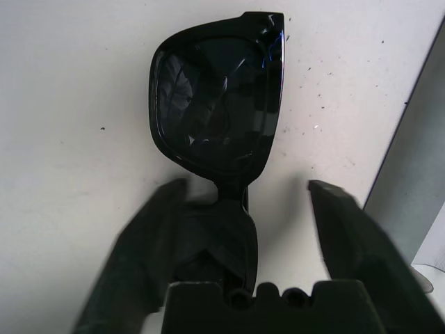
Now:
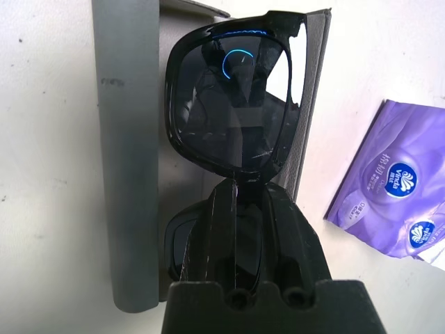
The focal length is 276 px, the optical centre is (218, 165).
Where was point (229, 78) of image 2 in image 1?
moved
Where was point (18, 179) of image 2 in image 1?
[330, 154]
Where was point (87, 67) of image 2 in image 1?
[414, 72]
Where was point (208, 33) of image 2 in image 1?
moved
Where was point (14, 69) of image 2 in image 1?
[370, 68]
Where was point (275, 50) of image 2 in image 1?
moved
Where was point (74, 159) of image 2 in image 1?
[370, 147]
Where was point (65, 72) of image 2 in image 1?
[398, 74]
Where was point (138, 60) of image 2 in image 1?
out of view
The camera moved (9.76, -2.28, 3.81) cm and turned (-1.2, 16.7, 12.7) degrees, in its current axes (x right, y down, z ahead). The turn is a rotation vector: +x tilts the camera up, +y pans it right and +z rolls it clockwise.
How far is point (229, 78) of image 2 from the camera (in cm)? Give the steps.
Same point in image 1: it moved, so can't triangulate
Estimated depth ≈ 10.8 cm
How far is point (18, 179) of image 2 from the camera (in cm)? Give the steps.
Same point in image 1: (330, 154)
Lens distortion: small
Corrected for the turn = (330, 154) rotated by (1.2, -16.7, -12.7) degrees = (239, 135)
Parallax in x = 239 − 18 = 221 px
Pixels from centre = 239 − 218 = 21 px
Depth = (focal length × move right − pixels from centre × move ahead) ÷ parallax = (276 × 9.76 − 21 × 3.81) ÷ 221 = (2693.76 − 80.01) ÷ 221 = 2613.75 ÷ 221 = 11.8 cm
